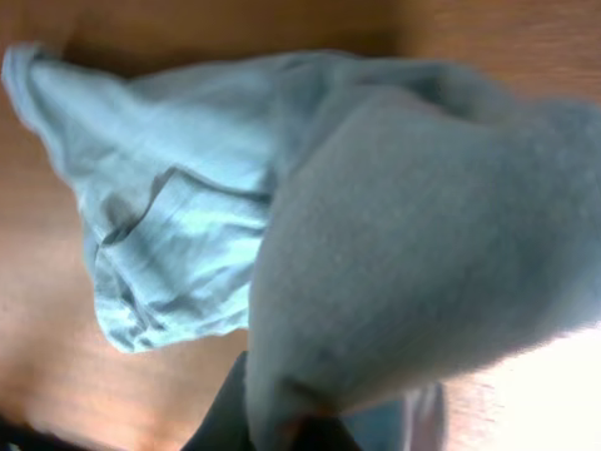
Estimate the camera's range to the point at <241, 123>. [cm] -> 22.8 cm from the camera.
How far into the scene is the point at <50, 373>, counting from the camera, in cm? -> I'd estimate 40.5 cm.
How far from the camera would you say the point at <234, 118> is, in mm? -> Roughly 228 mm.
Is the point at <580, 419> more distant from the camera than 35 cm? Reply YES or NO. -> NO.
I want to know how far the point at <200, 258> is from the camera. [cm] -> I'd estimate 27.6 cm.
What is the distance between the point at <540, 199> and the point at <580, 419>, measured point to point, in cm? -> I get 20.4 cm.
